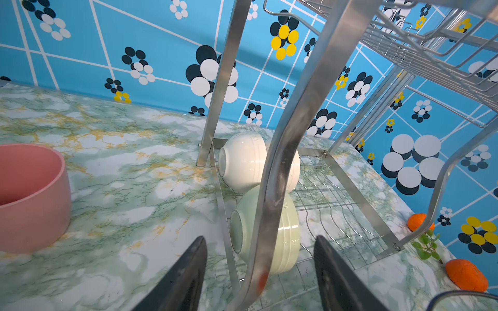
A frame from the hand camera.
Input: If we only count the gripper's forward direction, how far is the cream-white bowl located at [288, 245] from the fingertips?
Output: For the fingertips to be even with the cream-white bowl located at [288, 245], the arm must advance 7.8 cm.
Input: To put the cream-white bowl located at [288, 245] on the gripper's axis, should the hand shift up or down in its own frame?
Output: For pointing at the cream-white bowl located at [288, 245], the required vertical shift in gripper coordinates is down.
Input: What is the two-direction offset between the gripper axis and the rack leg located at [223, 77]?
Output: To line the gripper up with the rack leg located at [223, 77] in its own frame, it should move 5.5 cm to the left and 5.4 cm up.
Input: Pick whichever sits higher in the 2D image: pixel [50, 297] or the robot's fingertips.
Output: In the 2D image, the robot's fingertips appear higher than pixel [50, 297].
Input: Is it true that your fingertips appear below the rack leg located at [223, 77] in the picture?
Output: Yes.
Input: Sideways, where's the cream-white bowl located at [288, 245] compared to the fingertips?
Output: Measured sideways from the fingers, the position of the cream-white bowl located at [288, 245] is 3.9 cm to the right.
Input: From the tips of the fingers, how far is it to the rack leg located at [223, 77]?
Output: From the fingertips, the distance to the rack leg located at [223, 77] comes to 25.9 cm.
